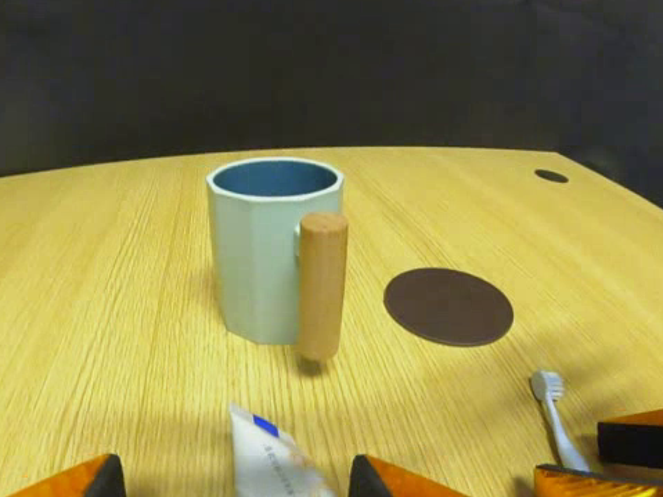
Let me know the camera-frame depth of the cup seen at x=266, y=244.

247 millimeters.

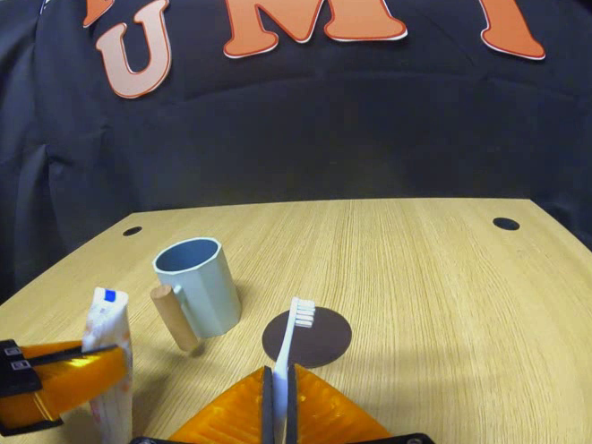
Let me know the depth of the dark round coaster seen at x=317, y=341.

254 millimeters.

